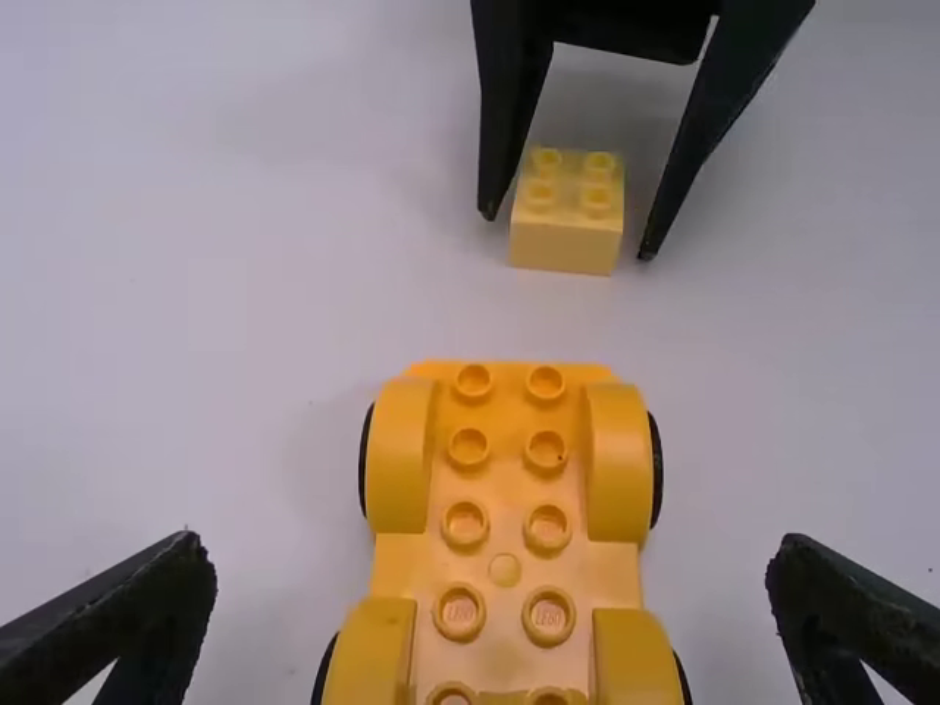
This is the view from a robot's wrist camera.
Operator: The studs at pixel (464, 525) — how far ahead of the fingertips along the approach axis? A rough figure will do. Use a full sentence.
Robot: The approach-axis offset between the TCP and the studs at pixel (464, 525) is 0.02 m.
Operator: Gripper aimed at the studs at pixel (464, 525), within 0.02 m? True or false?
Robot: True
